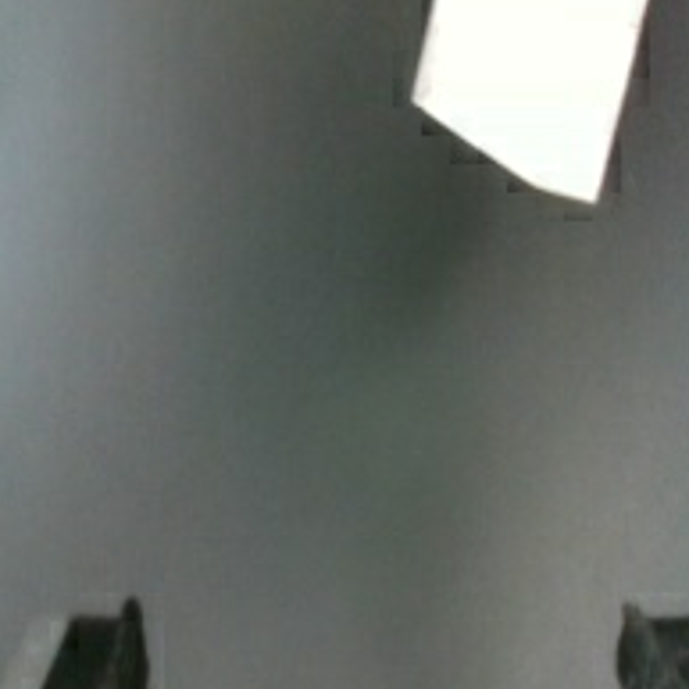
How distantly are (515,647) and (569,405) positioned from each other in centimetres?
3.7

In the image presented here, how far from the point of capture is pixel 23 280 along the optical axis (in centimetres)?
13.2

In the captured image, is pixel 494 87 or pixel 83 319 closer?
pixel 494 87

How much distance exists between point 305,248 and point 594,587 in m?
0.086

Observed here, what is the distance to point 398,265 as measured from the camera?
13.1 cm

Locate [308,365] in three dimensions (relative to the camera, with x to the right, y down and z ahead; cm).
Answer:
(-0.9, 0.3, 13.4)

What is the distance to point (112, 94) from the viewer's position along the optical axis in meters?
0.127

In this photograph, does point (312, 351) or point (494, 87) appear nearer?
point (494, 87)

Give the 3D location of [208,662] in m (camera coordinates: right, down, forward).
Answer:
(-0.034, 0.045, 0.143)

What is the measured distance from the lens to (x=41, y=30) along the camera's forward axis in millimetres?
126

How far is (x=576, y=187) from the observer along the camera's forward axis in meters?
0.100

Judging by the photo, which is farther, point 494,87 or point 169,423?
point 169,423

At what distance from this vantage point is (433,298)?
0.132m

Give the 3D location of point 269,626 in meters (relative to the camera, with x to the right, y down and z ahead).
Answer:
(-0.019, 0.040, 0.142)

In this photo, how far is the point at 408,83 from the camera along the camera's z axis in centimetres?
12.6

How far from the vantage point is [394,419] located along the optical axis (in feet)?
0.444

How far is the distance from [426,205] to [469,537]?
0.047 metres

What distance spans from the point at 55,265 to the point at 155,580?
4.9 cm

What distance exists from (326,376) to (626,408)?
72 mm

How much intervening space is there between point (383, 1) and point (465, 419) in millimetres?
57

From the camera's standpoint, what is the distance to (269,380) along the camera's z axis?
13.4 centimetres
